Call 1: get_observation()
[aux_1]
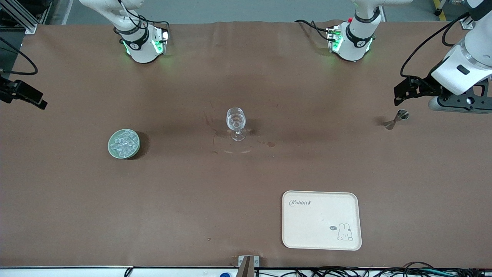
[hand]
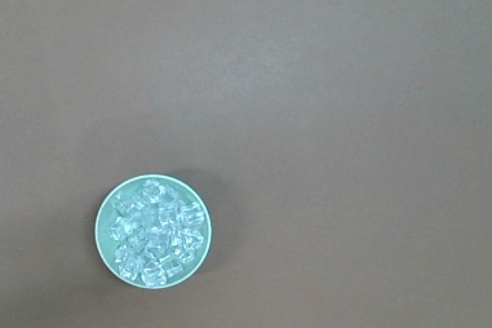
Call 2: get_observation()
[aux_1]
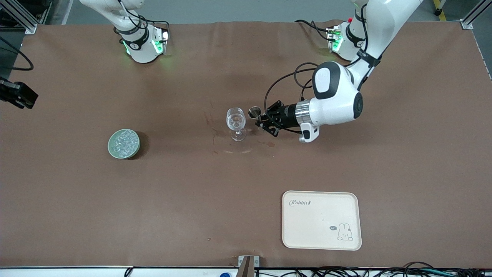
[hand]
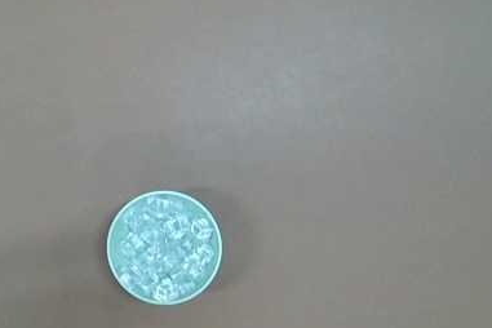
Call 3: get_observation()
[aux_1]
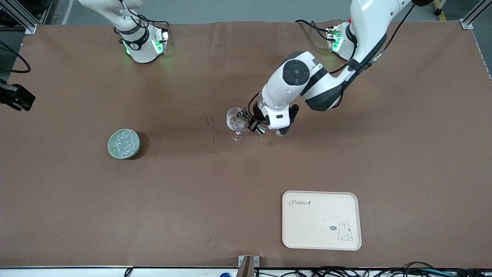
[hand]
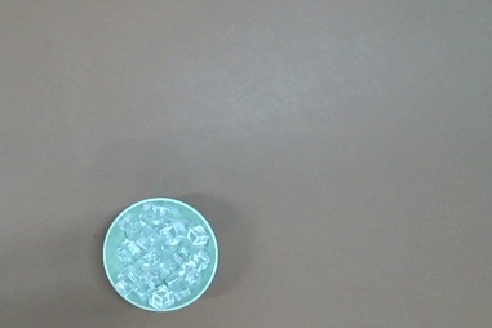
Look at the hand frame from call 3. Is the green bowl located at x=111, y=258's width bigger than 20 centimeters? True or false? false
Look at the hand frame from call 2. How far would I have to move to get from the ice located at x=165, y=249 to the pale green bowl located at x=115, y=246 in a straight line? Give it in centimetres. 6.0 centimeters
